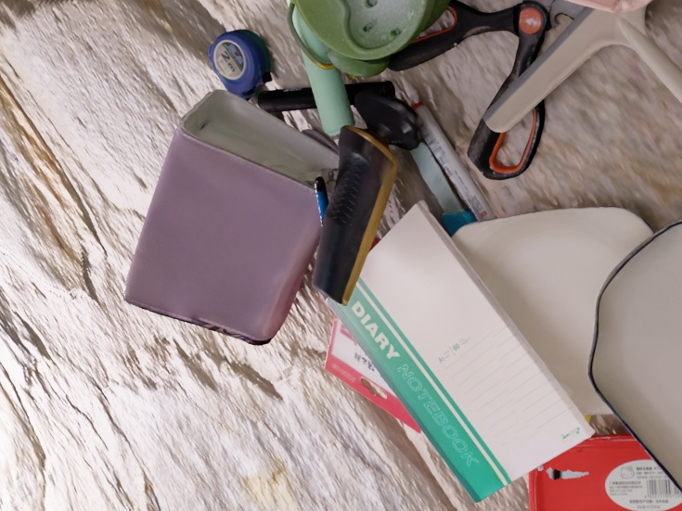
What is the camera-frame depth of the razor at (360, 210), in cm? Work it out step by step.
Edges: (397, 98), (313, 285)
True span across the line of sight ≈ 15.7 cm
Apparent span = √((397 - 313)² + (285 - 98)²) = 205 px
Focal length ≈ 850 px
Depth = focal length · true span / apparent span = 850 · 15.7 / 205 = 65.1 cm
